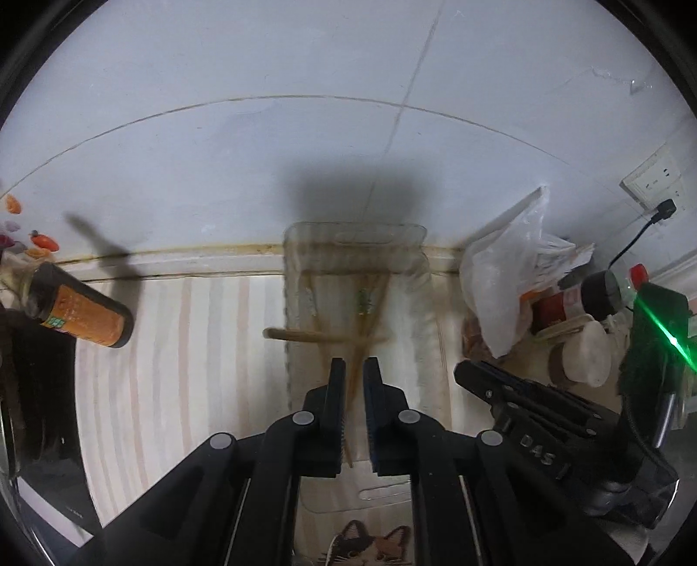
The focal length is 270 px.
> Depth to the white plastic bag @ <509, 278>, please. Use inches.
9 in
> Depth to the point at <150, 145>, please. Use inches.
5 in
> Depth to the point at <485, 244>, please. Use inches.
10 in
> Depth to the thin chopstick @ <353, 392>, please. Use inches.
11 in
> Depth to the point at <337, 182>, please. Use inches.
8 in
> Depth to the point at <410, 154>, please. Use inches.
7 in
